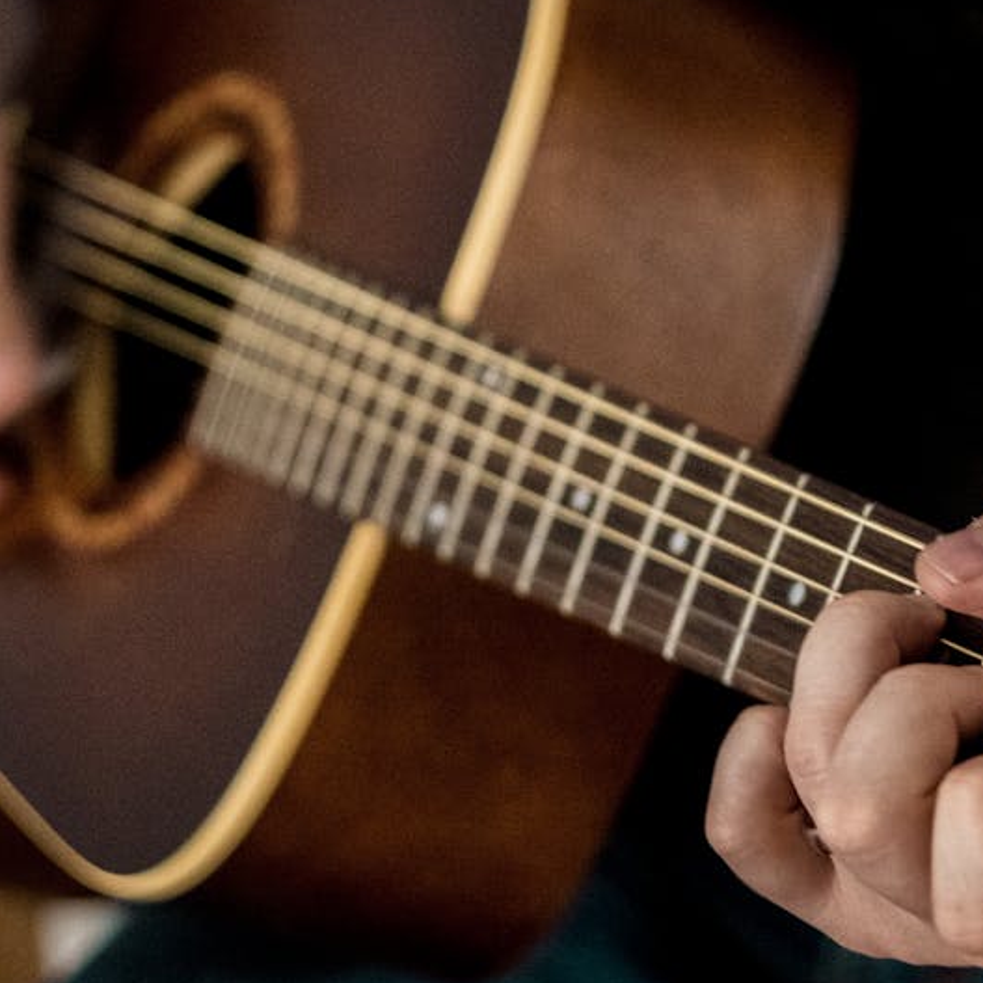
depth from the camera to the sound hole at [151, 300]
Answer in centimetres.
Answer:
69.8
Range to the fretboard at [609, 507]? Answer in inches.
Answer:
19.4
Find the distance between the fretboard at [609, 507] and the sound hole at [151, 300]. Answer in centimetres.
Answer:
24.7
